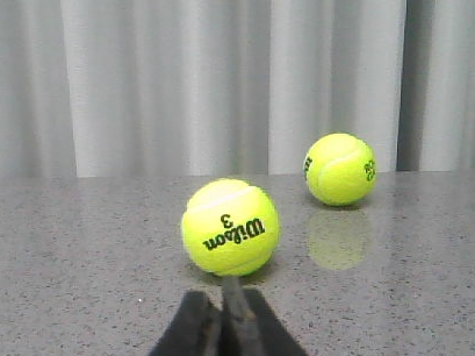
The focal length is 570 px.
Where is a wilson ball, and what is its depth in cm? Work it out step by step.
Location: (229, 227)
Endpoints: (181, 227), (280, 227)
Size in pixels = 280 - 181 = 99 px
True size ~ 6.8 cm
Distance = focal length * true size / size in pixels = 570 * 6.8 / 99 = 39.2 cm
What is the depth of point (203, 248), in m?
0.378
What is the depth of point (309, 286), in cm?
38.6
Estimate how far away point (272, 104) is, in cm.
65.8
